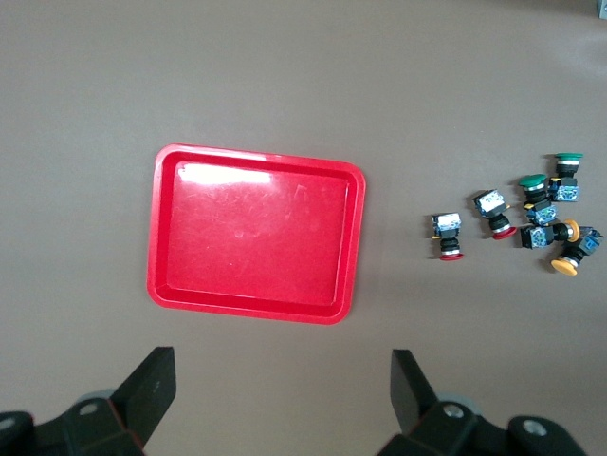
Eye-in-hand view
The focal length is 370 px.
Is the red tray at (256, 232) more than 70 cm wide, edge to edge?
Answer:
No.
